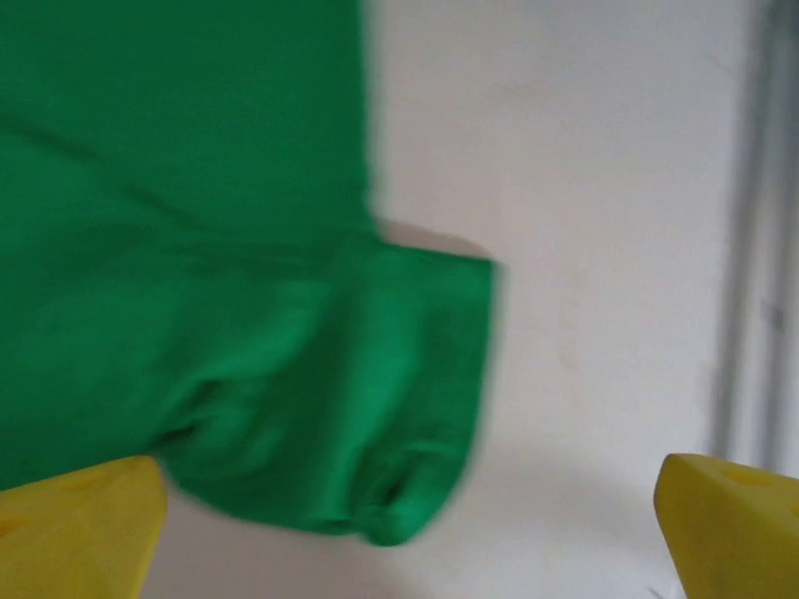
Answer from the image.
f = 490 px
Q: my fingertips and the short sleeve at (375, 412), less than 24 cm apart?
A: yes
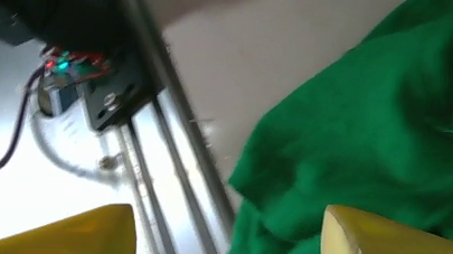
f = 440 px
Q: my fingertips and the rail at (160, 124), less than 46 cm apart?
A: yes
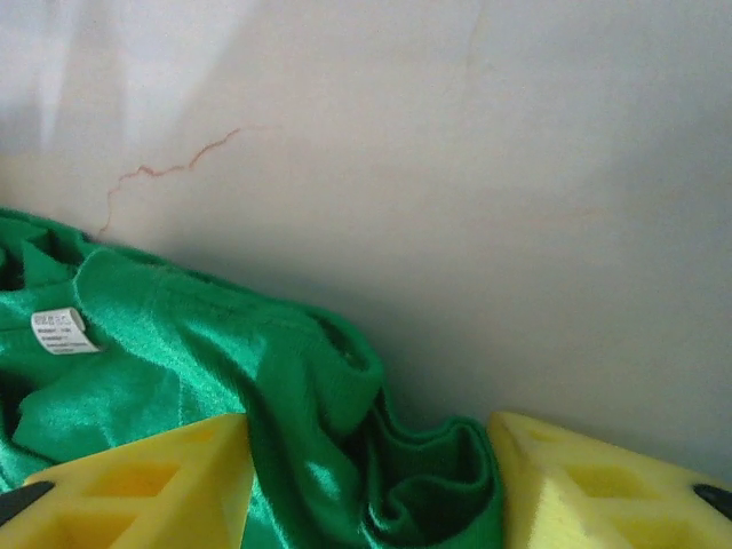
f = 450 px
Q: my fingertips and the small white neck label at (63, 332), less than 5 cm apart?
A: no
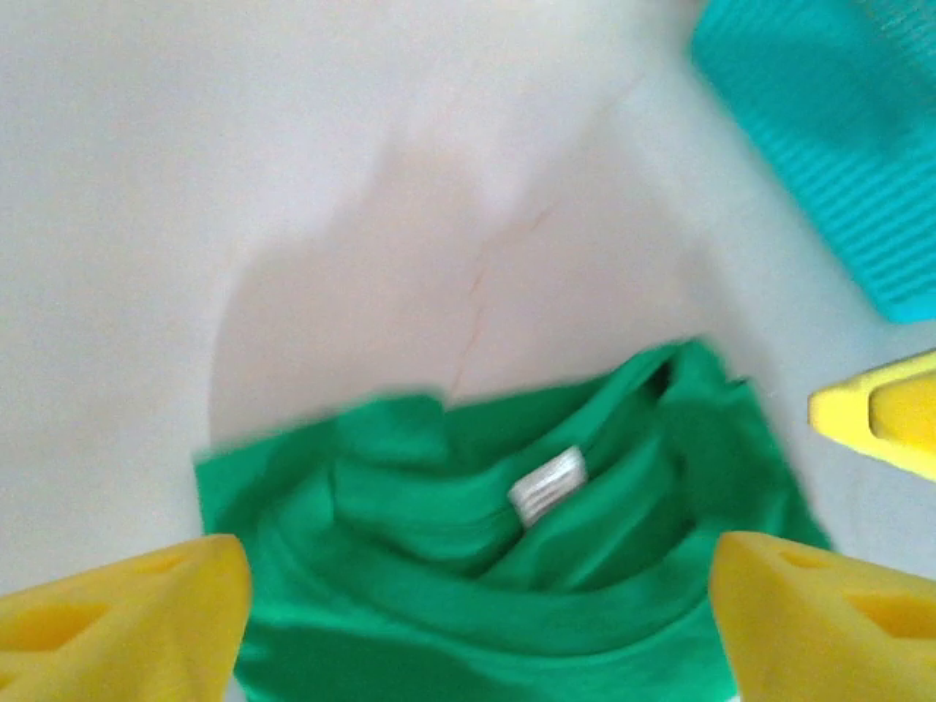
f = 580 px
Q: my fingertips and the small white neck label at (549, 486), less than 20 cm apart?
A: yes
